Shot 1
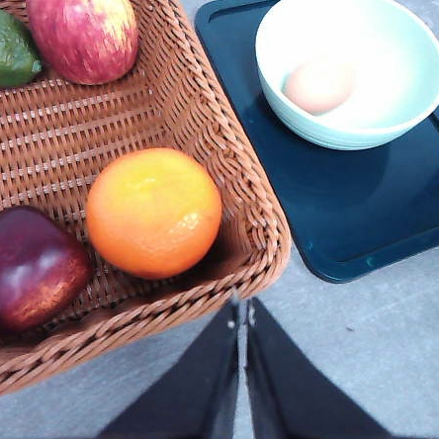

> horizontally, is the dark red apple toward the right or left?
left
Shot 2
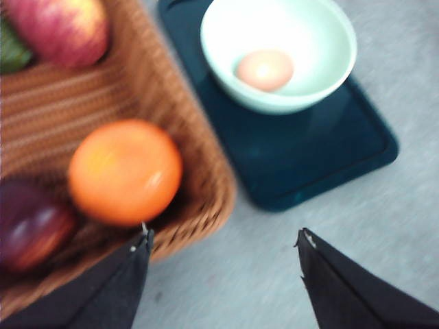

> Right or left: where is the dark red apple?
left
